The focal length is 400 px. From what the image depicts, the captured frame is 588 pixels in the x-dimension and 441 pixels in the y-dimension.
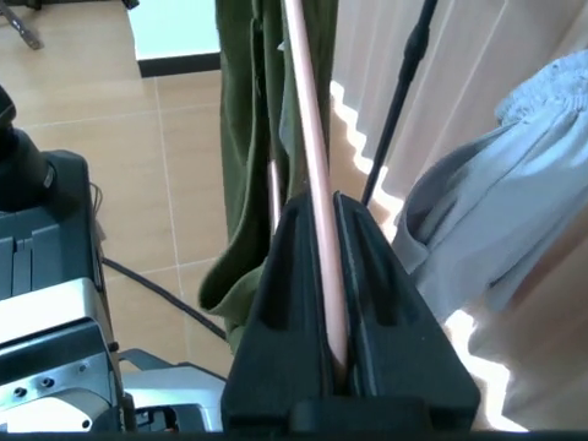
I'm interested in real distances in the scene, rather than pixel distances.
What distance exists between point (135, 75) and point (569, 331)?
6.463 ft

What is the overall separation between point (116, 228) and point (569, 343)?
4.352 ft

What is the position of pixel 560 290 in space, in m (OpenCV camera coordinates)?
(0.490, 0.130, 0.726)

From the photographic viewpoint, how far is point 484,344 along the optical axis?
1014mm

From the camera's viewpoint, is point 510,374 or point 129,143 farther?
point 129,143

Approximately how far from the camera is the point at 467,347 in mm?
1088

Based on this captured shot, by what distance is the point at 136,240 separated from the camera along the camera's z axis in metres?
1.37

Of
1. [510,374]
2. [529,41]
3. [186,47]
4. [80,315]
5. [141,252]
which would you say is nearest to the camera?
[80,315]

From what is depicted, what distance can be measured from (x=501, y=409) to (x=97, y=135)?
5.669ft

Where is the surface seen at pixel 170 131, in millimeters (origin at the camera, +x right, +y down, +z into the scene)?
(-524, -377, 1698)

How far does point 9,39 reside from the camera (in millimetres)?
2094

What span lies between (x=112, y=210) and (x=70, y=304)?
1.13 meters

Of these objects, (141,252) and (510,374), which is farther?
(141,252)

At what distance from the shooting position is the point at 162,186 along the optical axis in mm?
1513

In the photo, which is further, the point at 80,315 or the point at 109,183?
the point at 109,183

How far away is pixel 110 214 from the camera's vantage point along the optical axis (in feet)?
4.69

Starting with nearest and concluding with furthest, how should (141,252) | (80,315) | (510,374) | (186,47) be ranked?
(80,315), (510,374), (141,252), (186,47)

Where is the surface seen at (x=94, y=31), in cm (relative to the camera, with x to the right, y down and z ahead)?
(-108.1, -102.8, 215.3)

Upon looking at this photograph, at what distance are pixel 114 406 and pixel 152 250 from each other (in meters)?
1.00

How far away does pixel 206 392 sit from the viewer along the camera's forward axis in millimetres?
801

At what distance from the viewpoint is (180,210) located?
4.750ft

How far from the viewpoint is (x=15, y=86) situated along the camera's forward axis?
1.87m

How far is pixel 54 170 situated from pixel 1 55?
2058mm
